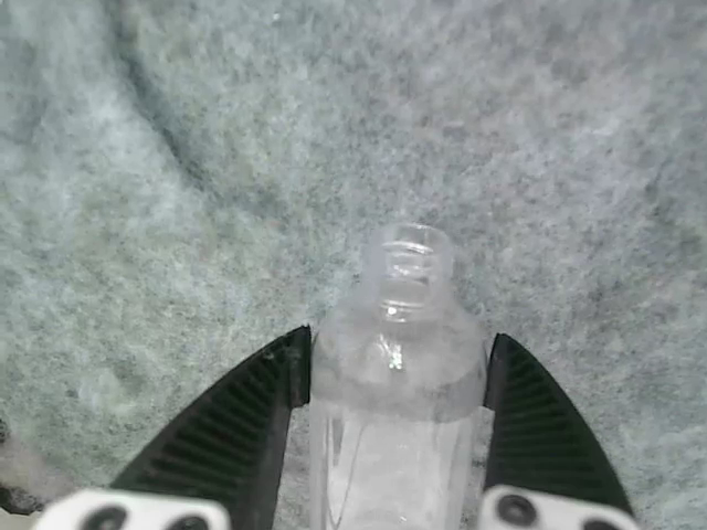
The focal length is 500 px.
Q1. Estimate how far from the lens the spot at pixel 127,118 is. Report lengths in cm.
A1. 11.8

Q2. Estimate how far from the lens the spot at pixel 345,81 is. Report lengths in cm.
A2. 11.3

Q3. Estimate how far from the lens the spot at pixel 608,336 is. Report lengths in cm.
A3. 13.3

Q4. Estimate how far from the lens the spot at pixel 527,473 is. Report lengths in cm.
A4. 8.5

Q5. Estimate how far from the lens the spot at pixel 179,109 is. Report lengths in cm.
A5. 11.8

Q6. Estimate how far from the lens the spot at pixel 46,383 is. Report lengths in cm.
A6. 15.8

